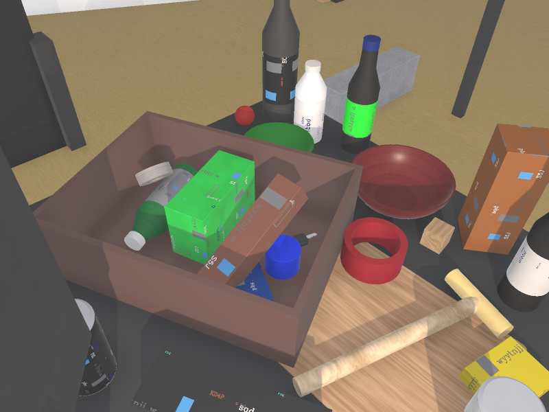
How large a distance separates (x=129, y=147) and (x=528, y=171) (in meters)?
0.626

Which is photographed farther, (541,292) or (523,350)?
(541,292)

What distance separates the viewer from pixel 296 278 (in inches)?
28.14

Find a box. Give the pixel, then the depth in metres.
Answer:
(505, 188), 0.670 metres

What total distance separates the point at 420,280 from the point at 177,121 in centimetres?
48.7

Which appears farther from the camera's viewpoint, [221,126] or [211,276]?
[221,126]

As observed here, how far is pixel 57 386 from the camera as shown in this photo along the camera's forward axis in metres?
0.389

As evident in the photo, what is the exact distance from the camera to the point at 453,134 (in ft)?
7.235

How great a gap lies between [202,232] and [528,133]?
49.1 cm

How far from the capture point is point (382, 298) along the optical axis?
694mm

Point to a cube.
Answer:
[436,235]

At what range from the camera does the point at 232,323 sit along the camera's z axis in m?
0.597

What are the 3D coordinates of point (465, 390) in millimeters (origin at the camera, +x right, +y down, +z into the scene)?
(246, 237, 594)

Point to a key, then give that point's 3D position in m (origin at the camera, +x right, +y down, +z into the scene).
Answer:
(303, 238), at (0.049, 0.054, 0.771)

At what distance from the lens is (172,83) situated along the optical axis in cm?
250.8

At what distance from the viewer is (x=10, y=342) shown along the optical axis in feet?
1.032

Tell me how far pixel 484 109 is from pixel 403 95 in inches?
16.31

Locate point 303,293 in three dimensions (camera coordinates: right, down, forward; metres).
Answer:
(0.035, 0.105, 0.553)

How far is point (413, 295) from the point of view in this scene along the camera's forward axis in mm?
699

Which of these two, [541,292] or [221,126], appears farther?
[221,126]
